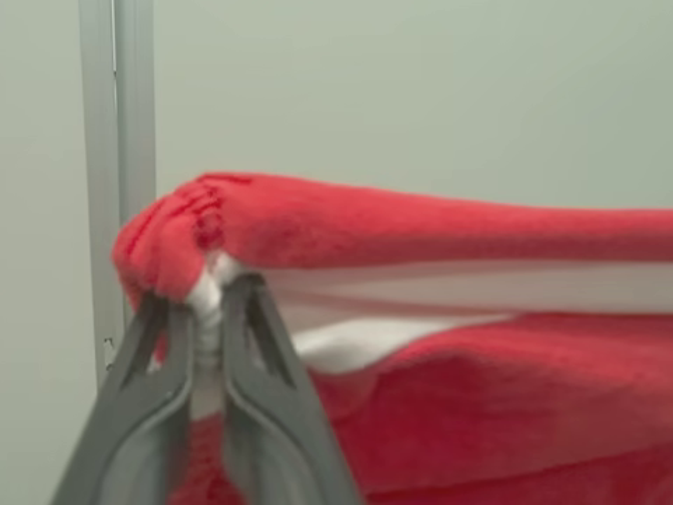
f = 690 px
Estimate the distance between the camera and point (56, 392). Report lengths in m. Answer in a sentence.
Along the camera's viewing axis, point (56, 392) is 0.635 metres out.
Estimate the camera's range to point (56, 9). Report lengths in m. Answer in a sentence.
Along the camera's viewing axis, point (56, 9) is 0.579 metres out.
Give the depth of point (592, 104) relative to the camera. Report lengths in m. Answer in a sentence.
Point (592, 104) has a depth from the camera of 0.985 metres.
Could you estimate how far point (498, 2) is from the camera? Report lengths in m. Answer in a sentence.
Relative to the camera, point (498, 2) sits at a depth of 0.867 metres.
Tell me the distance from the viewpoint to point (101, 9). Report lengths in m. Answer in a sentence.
From the lens, point (101, 9) is about 0.604 metres away.
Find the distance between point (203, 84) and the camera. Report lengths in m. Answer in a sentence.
The image puts point (203, 84) at a depth of 0.677 metres.
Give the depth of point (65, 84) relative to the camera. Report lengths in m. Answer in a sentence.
The range from the camera to point (65, 84) is 0.594 metres.
